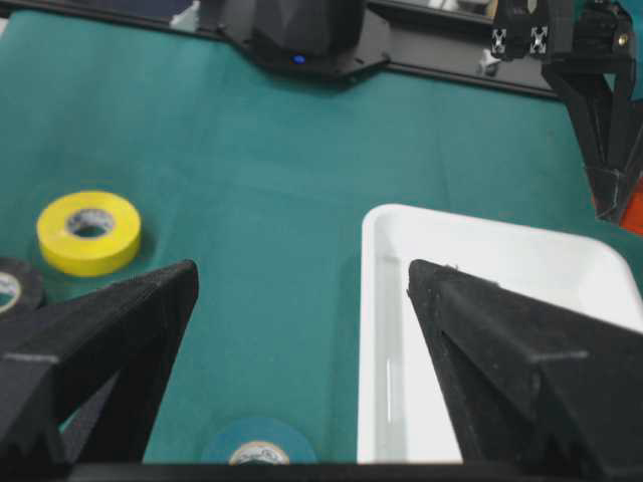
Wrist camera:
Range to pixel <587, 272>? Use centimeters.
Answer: The camera is 53.3 cm from pixel <587, 272>.
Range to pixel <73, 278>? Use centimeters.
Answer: The camera is 46.4 cm from pixel <73, 278>.
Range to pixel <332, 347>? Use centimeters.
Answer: The camera is 45.9 cm from pixel <332, 347>.
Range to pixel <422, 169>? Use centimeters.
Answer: The camera is 62.2 cm from pixel <422, 169>.
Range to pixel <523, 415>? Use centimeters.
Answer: The camera is 9.2 cm from pixel <523, 415>.
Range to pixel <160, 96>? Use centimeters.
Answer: The camera is 62.7 cm from pixel <160, 96>.
